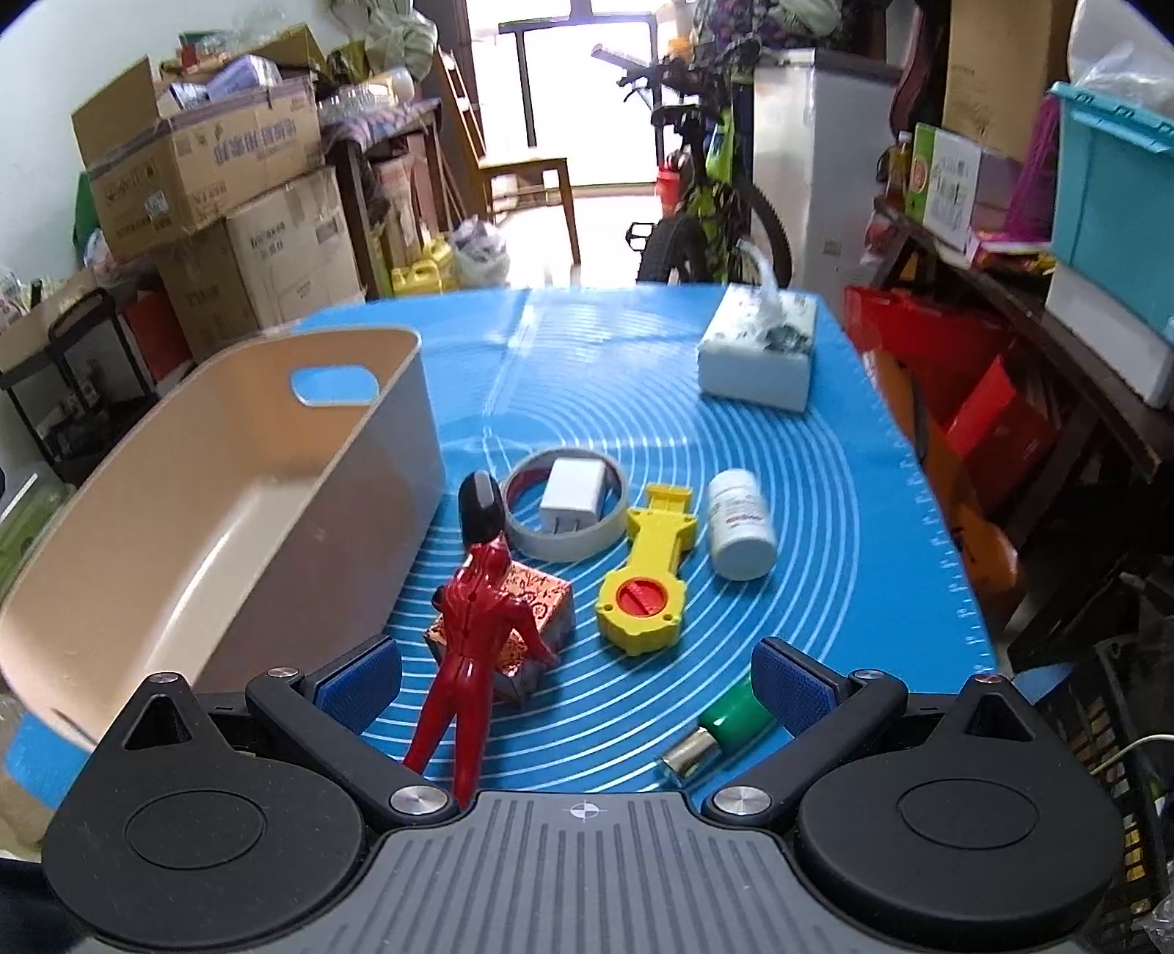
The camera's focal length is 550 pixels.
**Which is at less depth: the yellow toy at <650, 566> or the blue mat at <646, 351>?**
yellow toy

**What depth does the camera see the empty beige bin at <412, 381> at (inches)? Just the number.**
11.6

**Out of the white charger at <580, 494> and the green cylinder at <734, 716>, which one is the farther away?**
white charger

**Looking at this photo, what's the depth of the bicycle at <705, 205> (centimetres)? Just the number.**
91.4

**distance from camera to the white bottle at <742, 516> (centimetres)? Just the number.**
29.2

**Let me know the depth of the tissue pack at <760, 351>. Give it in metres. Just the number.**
0.395

